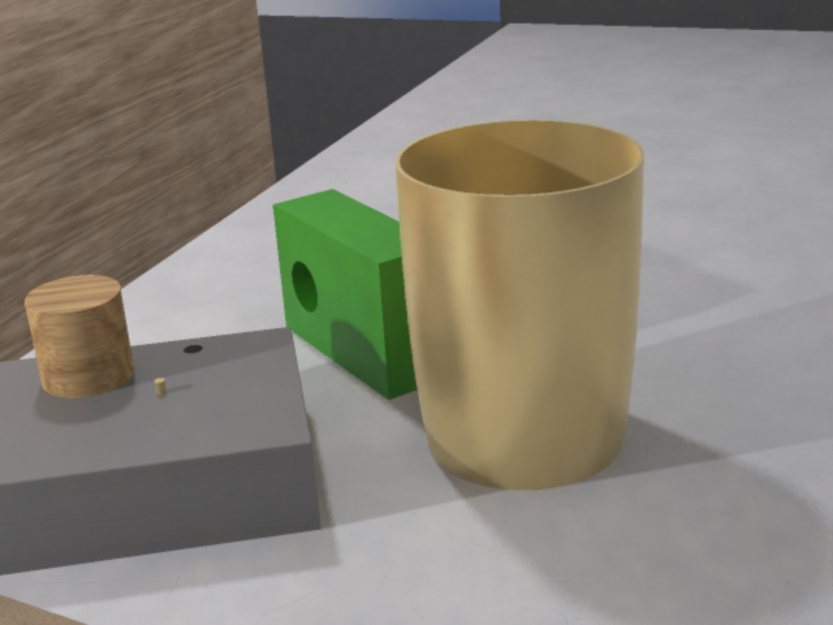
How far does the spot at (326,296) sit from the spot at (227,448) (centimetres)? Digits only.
17.1
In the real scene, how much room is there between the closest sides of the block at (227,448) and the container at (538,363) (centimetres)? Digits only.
5.4
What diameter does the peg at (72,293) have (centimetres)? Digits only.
4.4
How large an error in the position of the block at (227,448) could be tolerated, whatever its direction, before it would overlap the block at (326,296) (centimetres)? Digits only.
3.8
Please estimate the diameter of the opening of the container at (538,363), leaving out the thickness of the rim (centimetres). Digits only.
10.7
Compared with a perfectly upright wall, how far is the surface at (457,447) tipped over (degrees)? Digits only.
7
